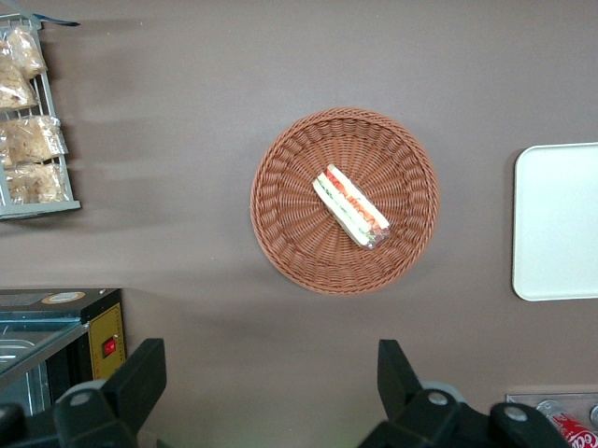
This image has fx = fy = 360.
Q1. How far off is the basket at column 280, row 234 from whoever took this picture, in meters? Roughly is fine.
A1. ~0.61 meters

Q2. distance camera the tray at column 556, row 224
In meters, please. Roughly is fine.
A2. ~0.61 meters

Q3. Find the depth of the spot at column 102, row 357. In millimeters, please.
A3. ~592 millimeters

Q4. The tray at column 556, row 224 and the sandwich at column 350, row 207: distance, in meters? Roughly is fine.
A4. ~0.37 meters

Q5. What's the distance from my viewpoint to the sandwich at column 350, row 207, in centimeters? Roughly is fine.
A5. ~52 centimeters

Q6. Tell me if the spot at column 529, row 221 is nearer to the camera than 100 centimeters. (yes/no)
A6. yes

